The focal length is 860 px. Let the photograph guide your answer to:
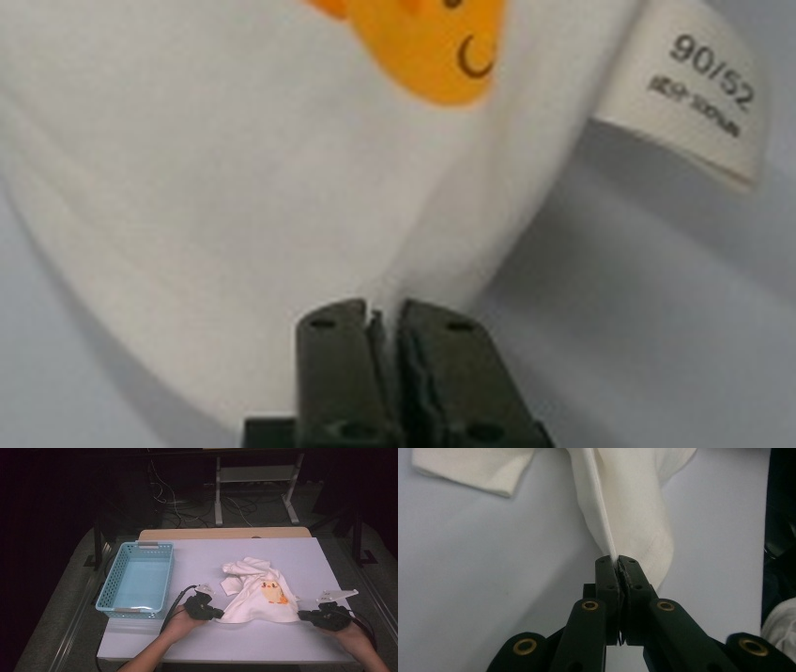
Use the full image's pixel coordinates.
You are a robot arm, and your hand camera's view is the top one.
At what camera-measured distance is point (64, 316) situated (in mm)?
136

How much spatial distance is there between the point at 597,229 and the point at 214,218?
0.208 feet

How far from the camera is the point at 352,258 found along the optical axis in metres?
0.129

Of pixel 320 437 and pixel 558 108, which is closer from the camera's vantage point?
pixel 320 437

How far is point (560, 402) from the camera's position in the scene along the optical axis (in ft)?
0.437

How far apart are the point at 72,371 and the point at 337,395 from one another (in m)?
0.070

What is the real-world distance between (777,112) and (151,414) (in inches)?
4.68

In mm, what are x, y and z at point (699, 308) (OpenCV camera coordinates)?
(47, 14, 141)

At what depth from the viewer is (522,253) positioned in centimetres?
14.6

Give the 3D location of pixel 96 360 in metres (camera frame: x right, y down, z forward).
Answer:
(-0.049, 0.022, 0.133)

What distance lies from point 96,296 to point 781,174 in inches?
4.56

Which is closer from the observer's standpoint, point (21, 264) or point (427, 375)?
point (427, 375)

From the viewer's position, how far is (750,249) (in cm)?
14.6

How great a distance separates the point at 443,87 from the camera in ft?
0.449

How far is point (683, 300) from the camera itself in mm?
142

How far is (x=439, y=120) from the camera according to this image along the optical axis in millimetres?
135

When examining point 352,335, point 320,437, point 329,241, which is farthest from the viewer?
point 329,241

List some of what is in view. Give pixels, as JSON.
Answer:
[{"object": "small white size label", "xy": [703, 81]}]
